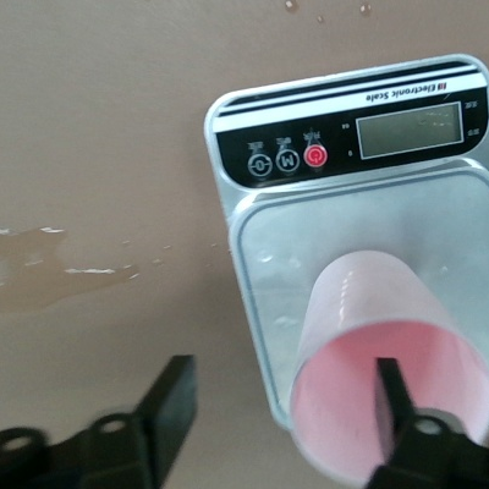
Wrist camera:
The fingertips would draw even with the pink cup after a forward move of 1.3 centimeters.
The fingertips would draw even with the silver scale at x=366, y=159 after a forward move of 9.1 centimeters.
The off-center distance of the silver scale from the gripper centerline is 3.7 centimeters to the right.
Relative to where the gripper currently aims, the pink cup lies 3.2 centimeters to the right and 2.1 centimeters up.
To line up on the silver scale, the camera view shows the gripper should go up.
